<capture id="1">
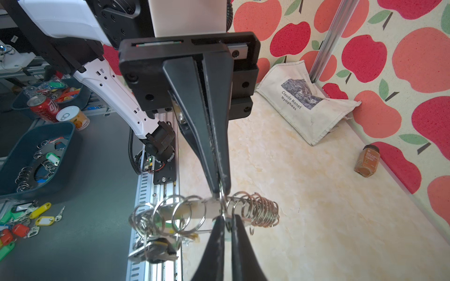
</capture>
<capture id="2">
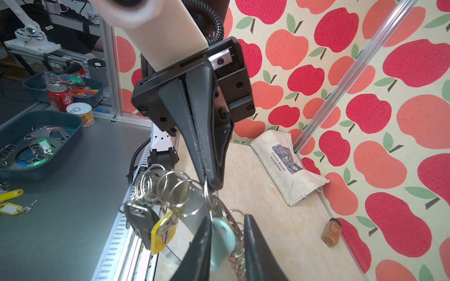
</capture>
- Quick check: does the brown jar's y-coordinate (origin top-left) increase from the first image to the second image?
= yes
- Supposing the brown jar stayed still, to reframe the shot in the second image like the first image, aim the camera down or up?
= down
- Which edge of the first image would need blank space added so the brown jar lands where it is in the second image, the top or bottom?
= top
